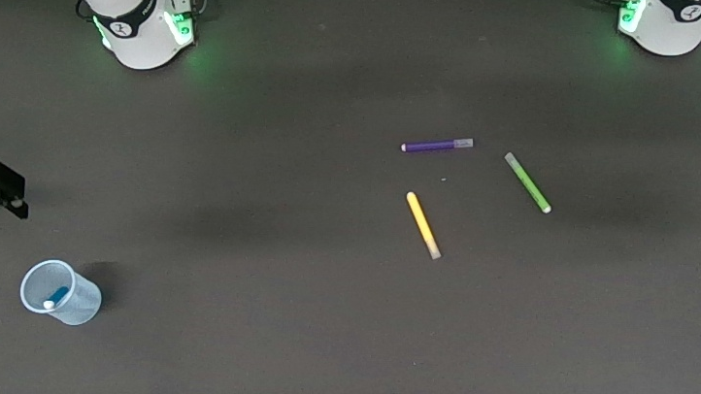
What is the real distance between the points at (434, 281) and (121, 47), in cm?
75.0
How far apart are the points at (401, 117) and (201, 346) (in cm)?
55.1
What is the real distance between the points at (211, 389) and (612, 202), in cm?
76.1
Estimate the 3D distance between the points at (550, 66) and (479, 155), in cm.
24.1
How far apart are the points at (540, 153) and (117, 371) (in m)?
0.827
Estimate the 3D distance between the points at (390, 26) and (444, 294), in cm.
56.1
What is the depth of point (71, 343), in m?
1.072
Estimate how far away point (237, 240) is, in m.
1.131
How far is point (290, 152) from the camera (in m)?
1.190
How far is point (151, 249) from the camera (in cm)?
112.9
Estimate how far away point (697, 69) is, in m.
1.213
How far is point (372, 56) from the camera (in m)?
1.243
